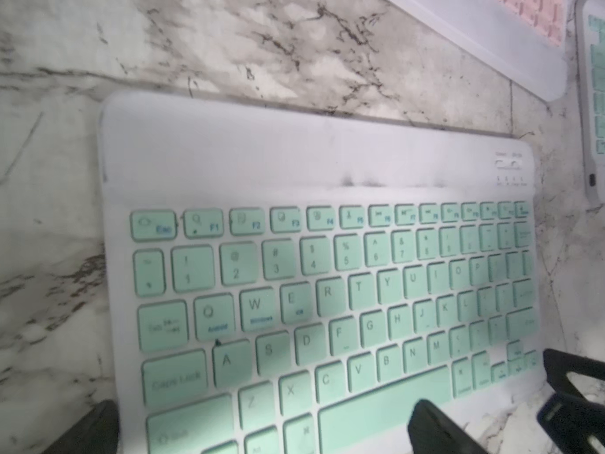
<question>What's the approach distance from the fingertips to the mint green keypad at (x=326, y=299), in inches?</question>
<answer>Roughly 1.4in.</answer>
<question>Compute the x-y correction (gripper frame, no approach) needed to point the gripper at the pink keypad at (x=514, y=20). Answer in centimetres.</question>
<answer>It's 15.7cm to the right and 12.3cm up.</answer>
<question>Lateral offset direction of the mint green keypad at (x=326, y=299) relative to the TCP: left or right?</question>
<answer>Looks like right.</answer>
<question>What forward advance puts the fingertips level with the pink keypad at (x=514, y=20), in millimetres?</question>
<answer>Looks like 160mm.</answer>
